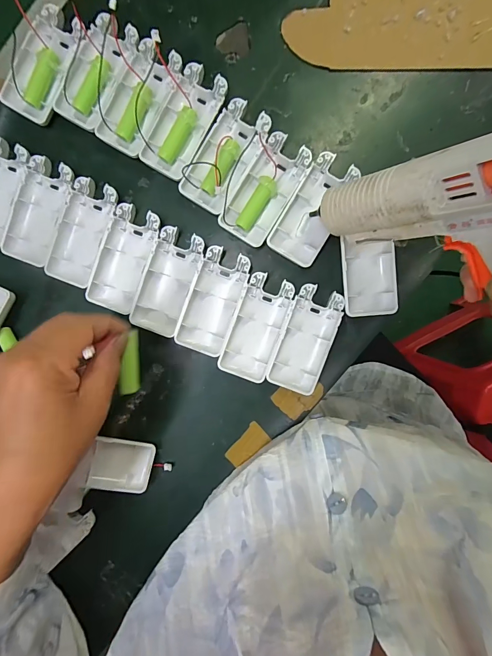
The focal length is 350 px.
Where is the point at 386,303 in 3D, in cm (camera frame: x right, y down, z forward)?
(12.5, -2.2, 30.7)

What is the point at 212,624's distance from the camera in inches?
8.12

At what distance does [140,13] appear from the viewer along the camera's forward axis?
309 millimetres

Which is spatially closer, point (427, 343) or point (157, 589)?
point (157, 589)

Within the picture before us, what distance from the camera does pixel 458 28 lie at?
0.290 m

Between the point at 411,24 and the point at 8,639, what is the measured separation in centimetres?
55.6

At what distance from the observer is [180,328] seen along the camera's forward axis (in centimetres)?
32.2

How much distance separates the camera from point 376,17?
0.294m

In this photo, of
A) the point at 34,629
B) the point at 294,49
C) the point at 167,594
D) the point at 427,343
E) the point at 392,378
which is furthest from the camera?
the point at 427,343

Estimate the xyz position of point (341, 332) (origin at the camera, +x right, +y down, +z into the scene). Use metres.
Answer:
(0.089, 0.004, 0.323)

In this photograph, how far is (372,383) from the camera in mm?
434

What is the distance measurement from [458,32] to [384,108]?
8.2cm

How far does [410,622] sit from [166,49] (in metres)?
0.439

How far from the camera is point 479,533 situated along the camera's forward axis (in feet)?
0.595

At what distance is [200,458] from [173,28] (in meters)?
0.400

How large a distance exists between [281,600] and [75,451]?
0.150 meters

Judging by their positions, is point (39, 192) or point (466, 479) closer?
point (466, 479)

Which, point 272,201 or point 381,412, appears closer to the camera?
point 272,201

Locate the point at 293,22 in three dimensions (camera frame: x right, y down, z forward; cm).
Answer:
(4.2, -26.6, 29.8)

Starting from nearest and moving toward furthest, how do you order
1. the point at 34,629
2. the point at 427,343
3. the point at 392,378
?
the point at 34,629, the point at 392,378, the point at 427,343

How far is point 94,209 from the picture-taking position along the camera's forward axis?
328 millimetres

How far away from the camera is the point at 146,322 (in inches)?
12.78

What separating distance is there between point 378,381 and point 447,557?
0.830ft
